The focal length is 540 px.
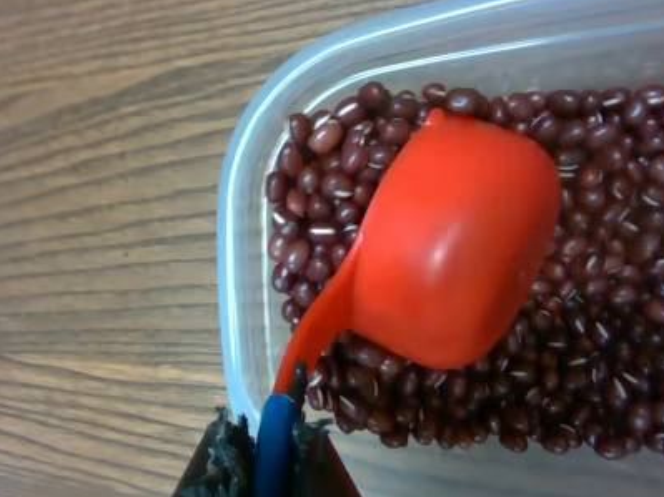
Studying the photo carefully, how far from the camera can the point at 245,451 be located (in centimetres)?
7.8

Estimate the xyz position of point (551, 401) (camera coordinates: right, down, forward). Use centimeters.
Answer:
(5.8, 4.1, 14.8)

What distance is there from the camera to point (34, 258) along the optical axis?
0.230 metres

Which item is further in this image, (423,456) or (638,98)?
(423,456)

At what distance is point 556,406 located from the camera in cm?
14.7

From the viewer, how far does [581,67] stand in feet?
0.546

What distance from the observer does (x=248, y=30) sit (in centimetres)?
20.1

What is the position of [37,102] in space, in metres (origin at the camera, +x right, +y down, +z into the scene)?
(-0.131, -0.065, 0.228)

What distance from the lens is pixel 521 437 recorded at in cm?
14.7

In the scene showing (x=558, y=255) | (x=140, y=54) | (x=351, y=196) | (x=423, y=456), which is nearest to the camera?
(x=351, y=196)

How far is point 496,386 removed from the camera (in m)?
0.149

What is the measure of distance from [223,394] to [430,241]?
124 mm

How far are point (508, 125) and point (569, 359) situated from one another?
0.211ft

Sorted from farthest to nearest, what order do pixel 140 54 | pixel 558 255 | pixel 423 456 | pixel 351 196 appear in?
pixel 140 54, pixel 423 456, pixel 558 255, pixel 351 196

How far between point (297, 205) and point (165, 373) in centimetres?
11.8

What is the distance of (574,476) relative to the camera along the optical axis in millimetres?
173

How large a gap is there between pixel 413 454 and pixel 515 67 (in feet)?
0.423

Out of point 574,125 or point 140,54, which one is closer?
point 574,125

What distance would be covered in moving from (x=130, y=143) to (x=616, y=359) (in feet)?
0.609

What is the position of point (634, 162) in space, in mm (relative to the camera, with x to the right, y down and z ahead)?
(76, -22, 142)

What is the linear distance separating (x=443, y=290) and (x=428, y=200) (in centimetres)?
1.9

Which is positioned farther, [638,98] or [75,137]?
[75,137]

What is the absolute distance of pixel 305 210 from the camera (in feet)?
0.431
